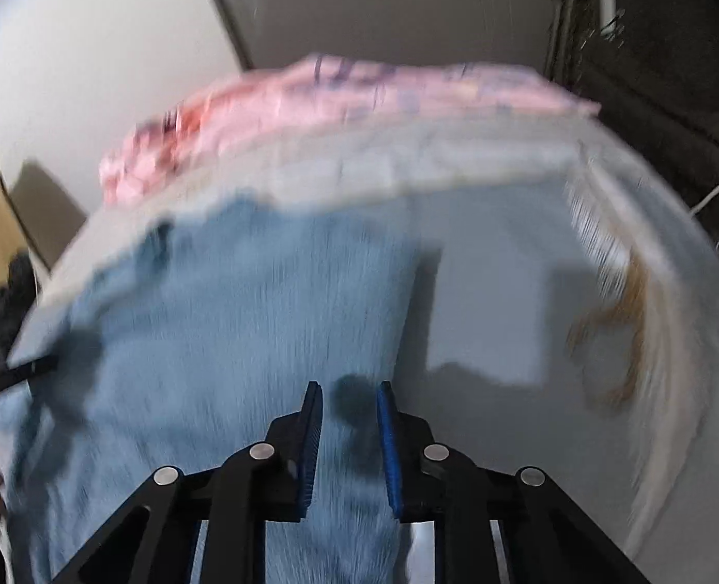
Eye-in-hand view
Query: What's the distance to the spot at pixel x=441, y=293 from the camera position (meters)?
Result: ~0.19 meters.
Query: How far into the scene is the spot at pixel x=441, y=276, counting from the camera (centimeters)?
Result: ~20 centimeters.
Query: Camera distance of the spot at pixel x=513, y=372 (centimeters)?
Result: ~15 centimeters.
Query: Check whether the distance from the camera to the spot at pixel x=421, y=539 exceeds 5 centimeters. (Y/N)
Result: Y.
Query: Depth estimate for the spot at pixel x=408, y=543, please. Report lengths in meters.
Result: ~0.11 meters.
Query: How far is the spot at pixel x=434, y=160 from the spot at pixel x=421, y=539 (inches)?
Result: ~12 inches.
